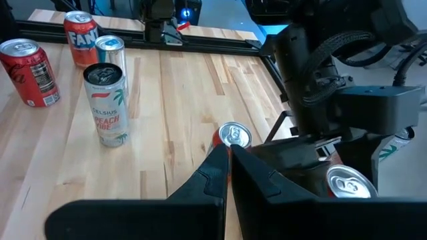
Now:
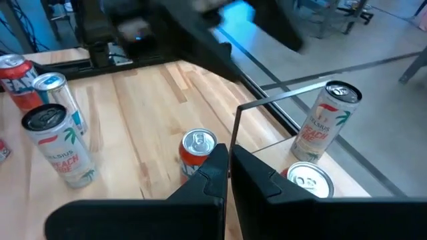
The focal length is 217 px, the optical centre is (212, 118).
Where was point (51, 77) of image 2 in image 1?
[112, 39]
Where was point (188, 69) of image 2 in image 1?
[231, 65]
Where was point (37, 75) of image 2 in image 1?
[97, 35]
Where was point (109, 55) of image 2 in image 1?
[162, 33]
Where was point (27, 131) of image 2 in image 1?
[86, 82]
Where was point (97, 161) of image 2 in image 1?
[131, 127]
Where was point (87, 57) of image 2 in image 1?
[141, 29]
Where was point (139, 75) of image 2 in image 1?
[184, 58]
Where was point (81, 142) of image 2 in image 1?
[125, 105]
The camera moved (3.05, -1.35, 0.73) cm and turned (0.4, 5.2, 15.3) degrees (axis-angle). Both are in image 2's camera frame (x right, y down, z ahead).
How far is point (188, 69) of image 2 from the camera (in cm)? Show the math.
In image 1: (231, 65)
Lens distortion: small
With the camera's turn undone = (231, 65) rotated by (-0.4, -5.2, -15.3) degrees = (197, 66)
Shift in x = 197 - 188 = 9 px, too small to triangulate
Estimated depth ≈ 69.8 cm
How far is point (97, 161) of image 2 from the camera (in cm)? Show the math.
In image 1: (131, 127)
Lens distortion: small
With the camera's turn undone = (131, 127) rotated by (-0.4, -5.2, -15.3) degrees = (114, 153)
Shift in x = 114 - 97 = 17 px
Pixels from centre = 114 - 212 = -98 px
Depth = (focal length · move right - pixels from centre · move ahead) / shift = (217 · 3.05 - (-98) · 0.73) / 17 = (661.85 - (-71.54)) / 17 = 733.39 / 17 = 43.1 cm
